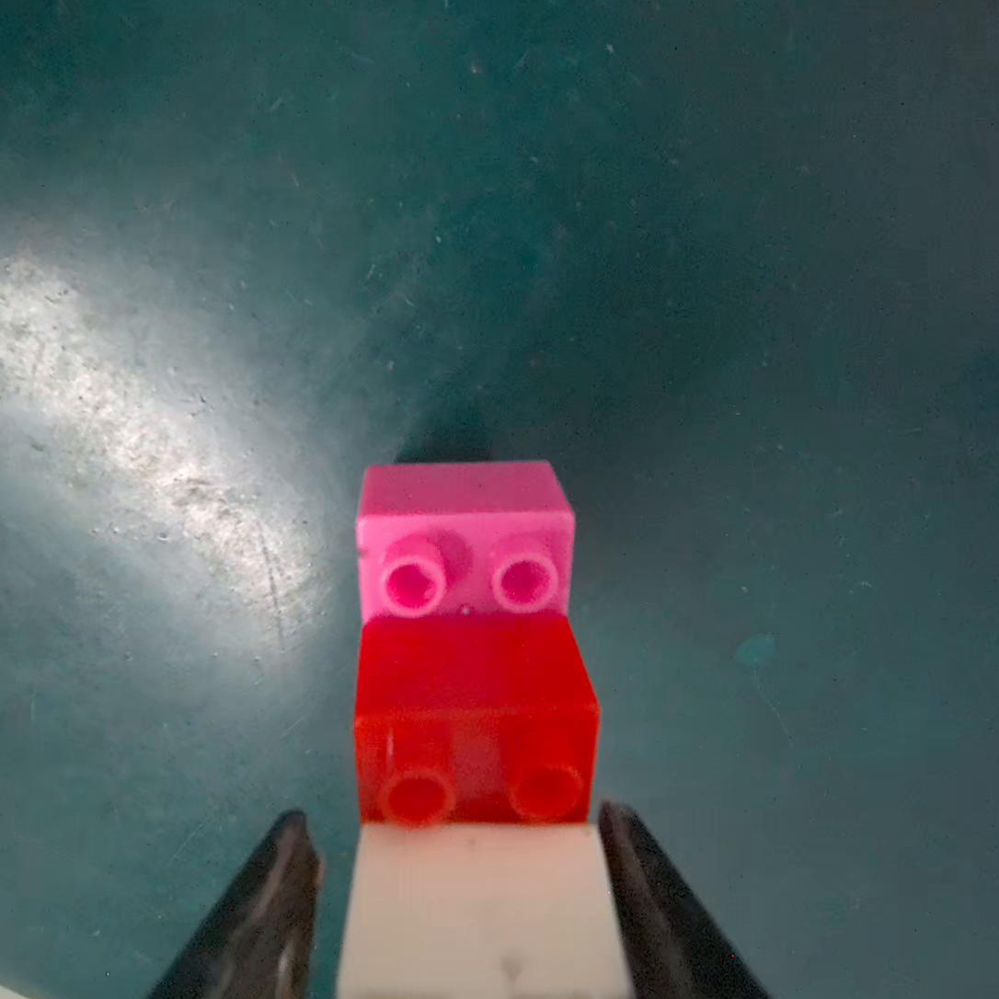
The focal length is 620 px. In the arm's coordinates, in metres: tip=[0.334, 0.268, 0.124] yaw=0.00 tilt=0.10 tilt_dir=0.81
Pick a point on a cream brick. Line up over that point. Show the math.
Cream brick: at (483, 921)
Going straight down, the gripper lands at: (419, 521)
Error right in the picture ≈ 0.004 m
Error up in the picture ≈ 0.009 m, ignoring height (the point only appears below the landing spot because of the viewpoint)
Picture right, in the arm's axes = (cos(yaw), sin(yaw)) = (cos(0.00), sin(0.00)) = (1.000, 0.000)
Picture up, in the arm's axes = (-sin(yaw), cos(yaw)) = (0.000, 1.000)
Move = error right × picture right + error up × picture up = 0.004 × (1.000, 0.000) + 0.009 × (0.000, 1.000) = (0.004, 0.009) m
New position = tip + move = (0.334, 0.268) + (0.004, 0.009) = (0.338, 0.277) m
Distance to move = √(0.004² + 0.009²) = 0.010 m
Lined up before the move (within 0.02 m)? 0.010 < 0.02, so yes
